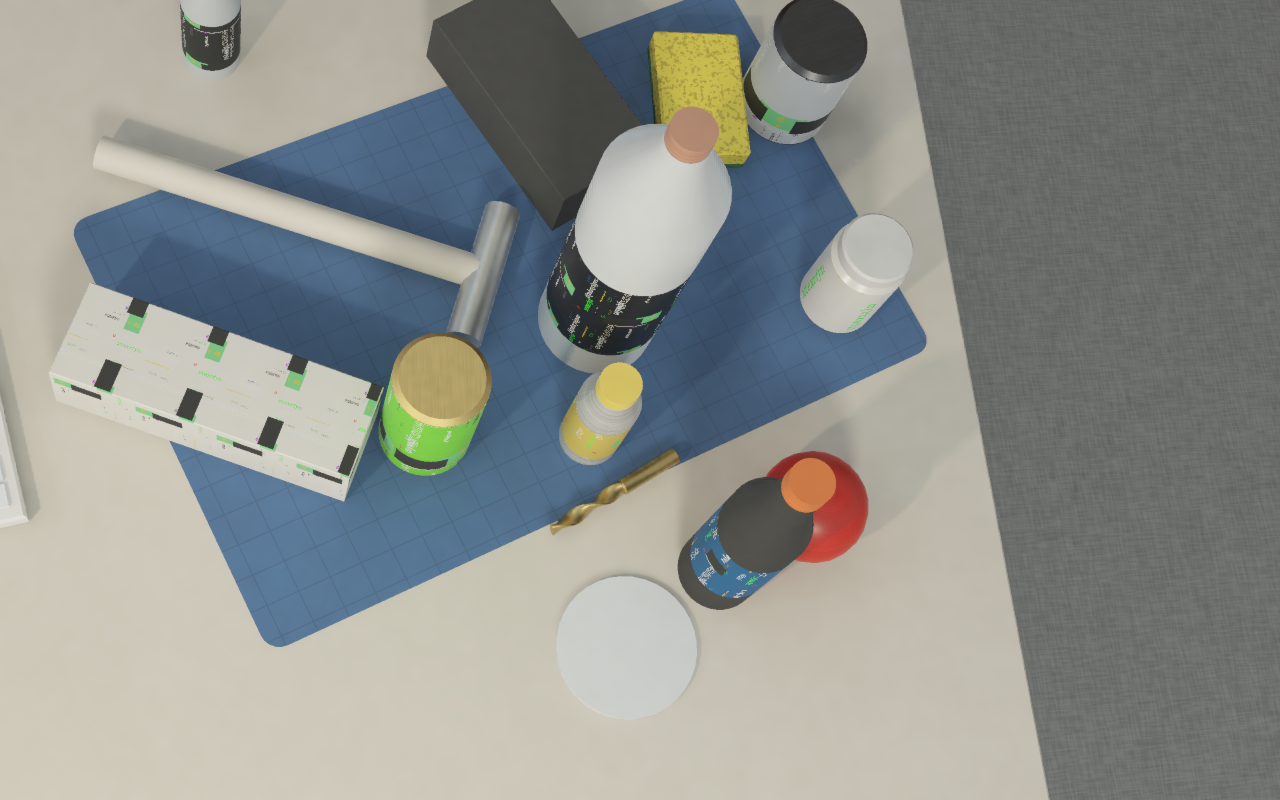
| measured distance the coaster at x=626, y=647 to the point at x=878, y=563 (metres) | 0.21 |
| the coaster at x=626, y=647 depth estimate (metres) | 1.27 |
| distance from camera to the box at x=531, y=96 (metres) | 1.34 |
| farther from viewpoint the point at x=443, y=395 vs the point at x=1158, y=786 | point at x=1158, y=786 |
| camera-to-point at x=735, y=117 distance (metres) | 1.40 |
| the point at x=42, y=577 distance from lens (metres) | 1.20 |
